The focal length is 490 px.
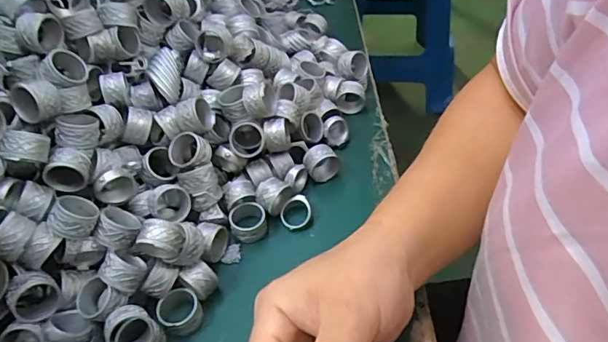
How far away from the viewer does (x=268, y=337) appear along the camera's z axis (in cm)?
23.7

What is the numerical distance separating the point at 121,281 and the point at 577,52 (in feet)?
0.935

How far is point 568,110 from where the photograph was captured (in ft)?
0.708

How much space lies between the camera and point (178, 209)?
1.236 ft

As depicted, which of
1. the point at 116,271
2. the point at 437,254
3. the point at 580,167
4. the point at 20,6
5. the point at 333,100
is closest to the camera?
the point at 580,167

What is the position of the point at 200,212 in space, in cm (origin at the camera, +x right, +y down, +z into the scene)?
(-7.8, 3.1, 37.4)

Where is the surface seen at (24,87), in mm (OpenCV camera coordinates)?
(-183, -55, 326)

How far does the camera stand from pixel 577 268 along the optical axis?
203 millimetres

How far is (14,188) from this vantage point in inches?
13.16

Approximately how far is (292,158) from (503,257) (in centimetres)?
20.3

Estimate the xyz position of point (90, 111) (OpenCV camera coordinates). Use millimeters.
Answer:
(-153, -43, 355)

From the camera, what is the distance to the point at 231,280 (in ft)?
1.170

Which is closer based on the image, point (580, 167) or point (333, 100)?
point (580, 167)

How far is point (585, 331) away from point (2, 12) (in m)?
0.409

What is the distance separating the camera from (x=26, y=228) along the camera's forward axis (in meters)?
0.309

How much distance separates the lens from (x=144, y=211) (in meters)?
0.362

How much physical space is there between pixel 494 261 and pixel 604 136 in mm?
92

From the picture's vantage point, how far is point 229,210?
0.379 metres

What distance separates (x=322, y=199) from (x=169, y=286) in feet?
0.444

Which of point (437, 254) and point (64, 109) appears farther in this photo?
point (64, 109)

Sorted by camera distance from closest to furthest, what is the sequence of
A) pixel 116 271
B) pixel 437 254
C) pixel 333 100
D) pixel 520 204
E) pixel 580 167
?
pixel 580 167 < pixel 520 204 < pixel 437 254 < pixel 116 271 < pixel 333 100

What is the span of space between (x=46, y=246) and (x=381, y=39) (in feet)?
4.391

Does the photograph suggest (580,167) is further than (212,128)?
No
